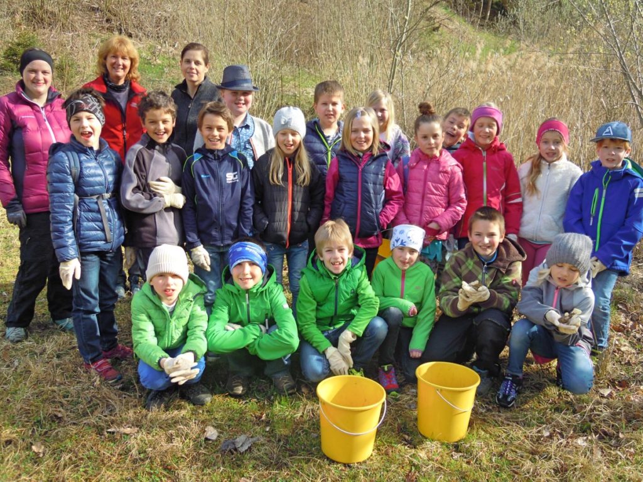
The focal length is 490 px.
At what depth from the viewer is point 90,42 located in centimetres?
1263

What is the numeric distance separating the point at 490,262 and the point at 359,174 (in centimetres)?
119

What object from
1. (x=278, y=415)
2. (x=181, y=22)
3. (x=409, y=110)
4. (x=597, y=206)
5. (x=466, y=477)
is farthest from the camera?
(x=181, y=22)

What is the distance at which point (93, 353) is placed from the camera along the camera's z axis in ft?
11.5

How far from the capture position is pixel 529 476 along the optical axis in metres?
2.69

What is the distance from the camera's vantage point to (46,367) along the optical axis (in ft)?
11.7

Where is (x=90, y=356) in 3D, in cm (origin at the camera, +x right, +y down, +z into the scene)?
(-166, 83, 350)

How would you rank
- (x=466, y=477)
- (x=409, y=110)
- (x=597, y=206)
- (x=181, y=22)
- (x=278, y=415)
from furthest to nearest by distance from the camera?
(x=181, y=22), (x=409, y=110), (x=597, y=206), (x=278, y=415), (x=466, y=477)

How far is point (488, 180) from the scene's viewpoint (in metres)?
4.10

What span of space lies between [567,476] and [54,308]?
13.4ft

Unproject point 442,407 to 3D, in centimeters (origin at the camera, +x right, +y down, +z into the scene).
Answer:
(70, 97, 282)

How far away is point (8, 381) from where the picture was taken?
3.46 m

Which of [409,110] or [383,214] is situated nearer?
[383,214]

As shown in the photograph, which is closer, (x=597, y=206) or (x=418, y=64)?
(x=597, y=206)

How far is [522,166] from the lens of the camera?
425cm

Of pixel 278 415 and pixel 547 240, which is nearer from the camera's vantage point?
pixel 278 415

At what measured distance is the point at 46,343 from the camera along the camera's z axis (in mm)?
3928

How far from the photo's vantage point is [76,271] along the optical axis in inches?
128

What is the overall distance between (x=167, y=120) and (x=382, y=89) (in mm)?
4906

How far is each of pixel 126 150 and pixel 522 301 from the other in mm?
3483

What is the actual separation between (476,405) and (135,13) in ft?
47.0

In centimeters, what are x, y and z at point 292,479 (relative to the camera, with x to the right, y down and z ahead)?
(-16, 129, 264)

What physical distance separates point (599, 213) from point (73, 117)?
12.9 ft
